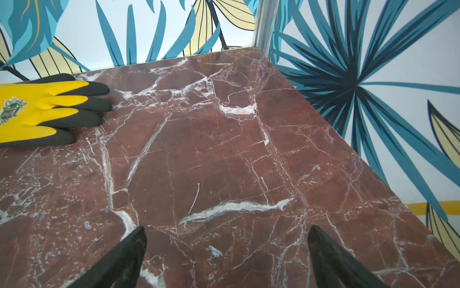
end effector to the yellow work glove at (47, 104) axial: 16.6cm.
the yellow work glove at (47, 104) lateral offset from jaws: 26.2cm to the left.
wrist cam up-down from the gripper's centerline to the yellow work glove at (47, 104): 2.9cm up.
